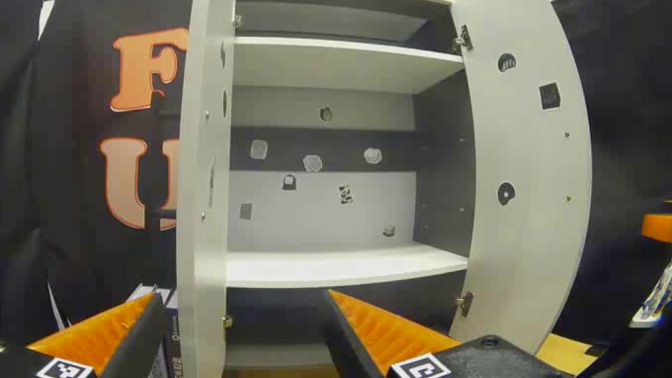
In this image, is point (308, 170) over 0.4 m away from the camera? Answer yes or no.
Yes
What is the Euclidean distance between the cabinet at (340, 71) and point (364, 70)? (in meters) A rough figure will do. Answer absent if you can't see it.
0.05 m
